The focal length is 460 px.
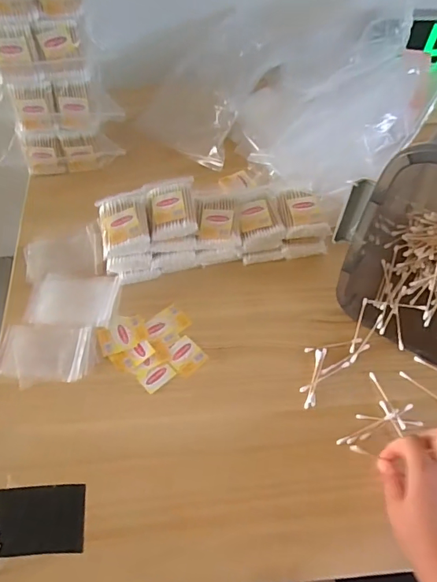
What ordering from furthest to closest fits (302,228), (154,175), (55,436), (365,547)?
(154,175)
(302,228)
(55,436)
(365,547)

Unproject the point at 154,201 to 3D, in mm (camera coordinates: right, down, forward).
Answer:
(-79, -111, 571)

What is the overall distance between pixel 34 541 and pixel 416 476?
37.2 cm

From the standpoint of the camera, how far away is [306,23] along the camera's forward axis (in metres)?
0.724

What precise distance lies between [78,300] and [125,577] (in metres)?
0.309

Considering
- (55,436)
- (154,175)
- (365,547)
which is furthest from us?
(154,175)

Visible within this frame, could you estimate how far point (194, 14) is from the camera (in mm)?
730

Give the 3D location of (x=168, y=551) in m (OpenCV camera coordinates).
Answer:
(-0.049, 0.254, 0.449)

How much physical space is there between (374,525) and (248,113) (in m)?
0.566

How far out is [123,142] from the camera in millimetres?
717

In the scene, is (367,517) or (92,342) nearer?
(367,517)

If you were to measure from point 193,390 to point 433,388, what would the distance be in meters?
0.276

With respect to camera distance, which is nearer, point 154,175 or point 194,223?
point 194,223

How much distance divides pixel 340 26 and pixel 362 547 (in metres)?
0.717

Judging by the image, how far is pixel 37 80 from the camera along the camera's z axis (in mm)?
596

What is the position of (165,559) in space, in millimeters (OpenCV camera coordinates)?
(-52, 259, 445)

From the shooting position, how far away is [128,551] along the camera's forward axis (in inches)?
17.49

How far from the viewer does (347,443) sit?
495mm

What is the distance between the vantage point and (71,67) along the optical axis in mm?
592

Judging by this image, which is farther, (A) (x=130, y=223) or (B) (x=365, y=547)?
(A) (x=130, y=223)

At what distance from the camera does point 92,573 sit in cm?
43.5

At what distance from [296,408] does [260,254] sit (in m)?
0.205

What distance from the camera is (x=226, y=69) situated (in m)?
0.690
